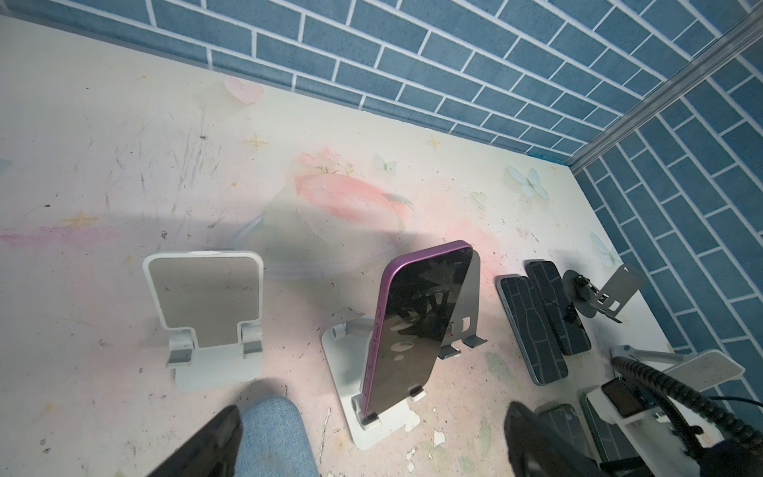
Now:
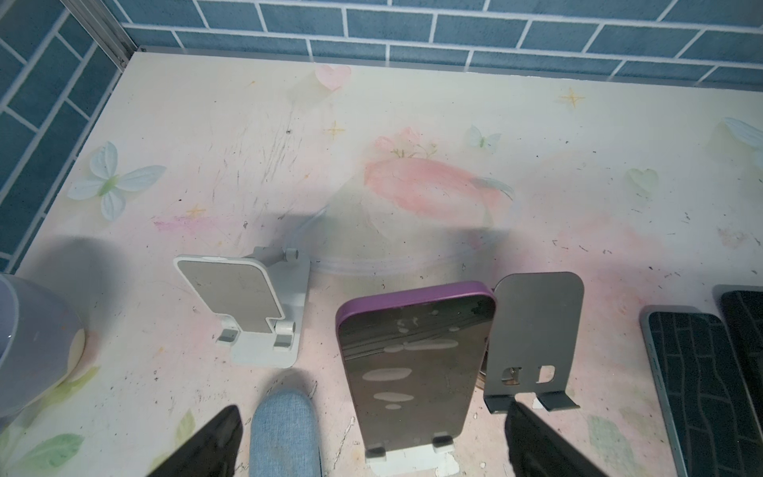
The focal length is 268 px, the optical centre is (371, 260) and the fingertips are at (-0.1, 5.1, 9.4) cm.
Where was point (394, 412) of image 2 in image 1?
[398, 363]
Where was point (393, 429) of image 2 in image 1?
[392, 385]
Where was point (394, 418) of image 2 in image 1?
[397, 371]
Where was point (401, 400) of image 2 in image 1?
[406, 349]
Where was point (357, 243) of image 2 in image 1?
[300, 248]
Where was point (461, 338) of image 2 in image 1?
[451, 286]
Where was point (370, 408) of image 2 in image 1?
[385, 362]
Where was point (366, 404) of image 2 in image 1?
[383, 357]
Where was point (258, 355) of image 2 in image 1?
[215, 375]
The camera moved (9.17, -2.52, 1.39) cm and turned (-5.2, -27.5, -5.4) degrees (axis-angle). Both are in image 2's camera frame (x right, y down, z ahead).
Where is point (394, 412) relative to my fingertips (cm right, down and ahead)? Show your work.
Match in image 1: (398, 363)
Lens distortion: small
Without the rotation = (398, 363) rotated by (5.2, 27.5, 5.4) degrees = (532, 360)
Shift in x = 532 - 394 = 138 px
Pixels from centre = 532 - 371 = 161 px
Depth = (focal length × move right - pixels from centre × move ahead) / shift = (268 × 9.17 - 161 × 1.39) / 138 = (2457.56 - 223.79) / 138 = 2233.77 / 138 = 16.2 cm
Right of the camera ≈ 1.4 cm
Down from the camera ≈ 8.5 cm
From the fingertips = (right, down, depth) - fingertips = (1.4, 8.5, 16.2) - (-0.1, 5.1, 9.4) = (1.5, 3.4, 6.8) cm
Would the fingertips close on that exact spot? no
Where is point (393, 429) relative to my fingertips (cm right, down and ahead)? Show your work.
Match in image 1: (392, 385)
Lens distortion: small
Without the rotation = (392, 385) rotated by (5.2, 27.5, 5.4) degrees = (521, 381)
Shift in x = 521 - 393 = 128 px
Pixels from centre = 521 - 371 = 150 px
Depth = (focal length × move right - pixels from centre × move ahead) / shift = (268 × 9.17 - 150 × 1.39) / 128 = (2457.56 - 208.5) / 128 = 2249.06 / 128 = 17.6 cm
Right of the camera ≈ 1.5 cm
Down from the camera ≈ 10.3 cm
From the fingertips = (right, down, depth) - fingertips = (1.5, 10.3, 17.6) - (-0.1, 5.1, 9.4) = (1.6, 5.2, 8.2) cm
Would the fingertips close on that exact spot? no
